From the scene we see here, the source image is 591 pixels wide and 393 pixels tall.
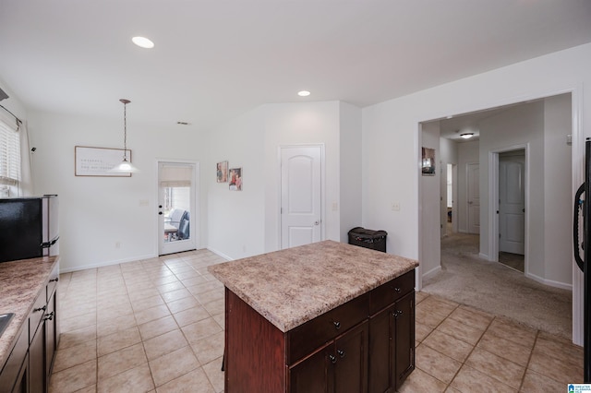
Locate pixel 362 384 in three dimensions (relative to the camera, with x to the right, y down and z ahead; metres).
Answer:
(0.39, 1.08, 1.42)

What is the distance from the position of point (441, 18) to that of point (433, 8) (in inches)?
6.4

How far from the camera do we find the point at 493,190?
189 inches

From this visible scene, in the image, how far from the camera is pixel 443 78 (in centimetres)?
288

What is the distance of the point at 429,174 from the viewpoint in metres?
3.85

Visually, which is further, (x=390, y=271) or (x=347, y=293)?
(x=390, y=271)

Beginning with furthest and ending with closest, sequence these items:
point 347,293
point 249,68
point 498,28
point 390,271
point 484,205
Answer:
point 484,205 → point 249,68 → point 498,28 → point 390,271 → point 347,293

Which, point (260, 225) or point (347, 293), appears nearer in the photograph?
point (347, 293)

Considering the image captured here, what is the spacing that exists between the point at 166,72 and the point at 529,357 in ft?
14.4

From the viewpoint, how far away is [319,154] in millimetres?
3639

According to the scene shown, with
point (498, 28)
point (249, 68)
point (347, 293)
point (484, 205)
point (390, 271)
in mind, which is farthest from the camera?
point (484, 205)

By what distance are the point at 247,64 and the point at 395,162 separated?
2365 millimetres

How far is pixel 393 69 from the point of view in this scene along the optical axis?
104 inches

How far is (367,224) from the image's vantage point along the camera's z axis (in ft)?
12.8

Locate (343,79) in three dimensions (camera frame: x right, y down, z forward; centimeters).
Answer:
(56, -137, 290)

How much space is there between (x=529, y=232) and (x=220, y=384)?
15.8 ft

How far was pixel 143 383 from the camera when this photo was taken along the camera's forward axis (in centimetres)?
188

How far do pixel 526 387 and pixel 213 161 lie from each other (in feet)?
18.2

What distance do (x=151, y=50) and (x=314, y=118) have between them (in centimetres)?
213

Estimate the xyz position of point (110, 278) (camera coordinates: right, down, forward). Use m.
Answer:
(-3.03, 1.34, 4.04)

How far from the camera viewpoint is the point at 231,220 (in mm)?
4809

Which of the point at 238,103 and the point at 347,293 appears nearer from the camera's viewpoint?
the point at 347,293

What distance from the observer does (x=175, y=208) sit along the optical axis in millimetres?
5582
